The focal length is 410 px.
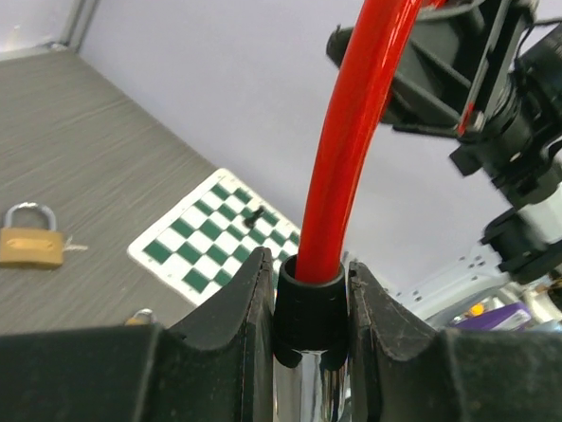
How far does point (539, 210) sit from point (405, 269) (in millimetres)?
526

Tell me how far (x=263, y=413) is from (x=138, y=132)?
2.659ft

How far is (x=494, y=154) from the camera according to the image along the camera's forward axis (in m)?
0.314

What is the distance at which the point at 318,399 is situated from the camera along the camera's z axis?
125 mm

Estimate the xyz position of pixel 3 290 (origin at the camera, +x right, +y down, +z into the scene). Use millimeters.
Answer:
(-318, 92, 505)

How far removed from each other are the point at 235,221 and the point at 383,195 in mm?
318

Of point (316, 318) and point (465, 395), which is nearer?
point (465, 395)

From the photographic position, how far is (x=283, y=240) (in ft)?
2.843

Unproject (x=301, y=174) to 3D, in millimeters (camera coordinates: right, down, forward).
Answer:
(48, -81, 900)

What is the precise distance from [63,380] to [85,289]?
584mm

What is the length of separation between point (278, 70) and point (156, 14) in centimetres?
26.3

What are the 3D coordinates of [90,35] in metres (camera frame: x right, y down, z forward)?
(-0.392, -0.364, 0.896)

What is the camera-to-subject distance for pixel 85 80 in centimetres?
84.7

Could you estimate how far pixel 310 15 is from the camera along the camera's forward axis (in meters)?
0.748

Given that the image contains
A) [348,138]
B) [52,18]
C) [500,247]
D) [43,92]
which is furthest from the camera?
[52,18]

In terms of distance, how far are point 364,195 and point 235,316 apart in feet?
2.696

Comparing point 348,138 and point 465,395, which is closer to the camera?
point 465,395

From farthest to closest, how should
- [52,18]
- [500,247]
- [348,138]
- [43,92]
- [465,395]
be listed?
[52,18], [43,92], [500,247], [348,138], [465,395]

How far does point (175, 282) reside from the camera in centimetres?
64.5

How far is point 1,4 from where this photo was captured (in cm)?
71.1

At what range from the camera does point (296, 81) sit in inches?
31.87

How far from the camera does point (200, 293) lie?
65.6 cm
